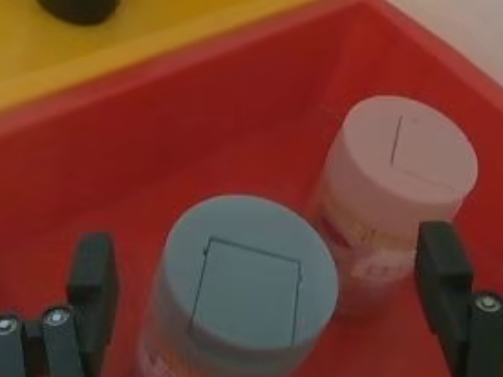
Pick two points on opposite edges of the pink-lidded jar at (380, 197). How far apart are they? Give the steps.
Actual span ≈ 5.8 cm
Endpoints: (348, 247), (436, 110)
Span in pixels = √((436 − 348)² + (247 − 110)²) = 163 px
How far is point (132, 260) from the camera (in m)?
0.28
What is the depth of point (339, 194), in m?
0.24
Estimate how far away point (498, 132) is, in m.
0.30
